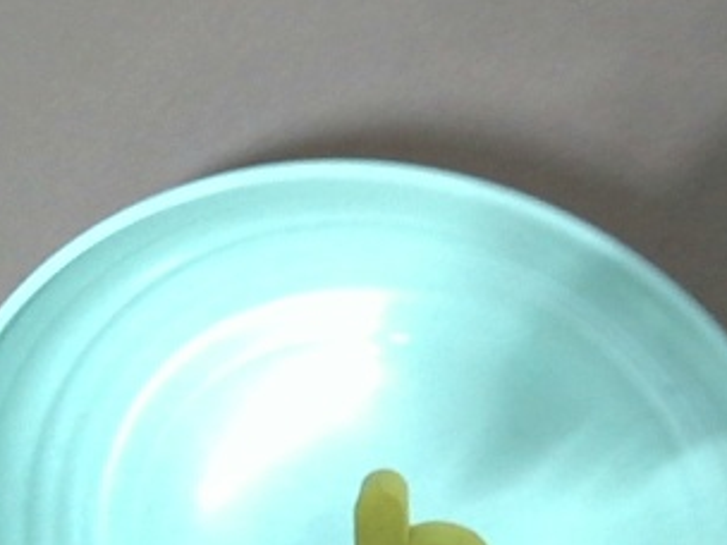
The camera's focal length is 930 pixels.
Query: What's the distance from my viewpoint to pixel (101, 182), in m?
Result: about 0.221 m
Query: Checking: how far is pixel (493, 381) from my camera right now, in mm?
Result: about 201 mm
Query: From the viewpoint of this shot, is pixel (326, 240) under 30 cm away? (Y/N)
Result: Y
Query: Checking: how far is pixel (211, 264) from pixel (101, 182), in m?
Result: about 0.036 m
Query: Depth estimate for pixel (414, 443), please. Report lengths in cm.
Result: about 20.9 cm
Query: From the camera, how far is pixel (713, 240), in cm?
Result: about 19.1 cm
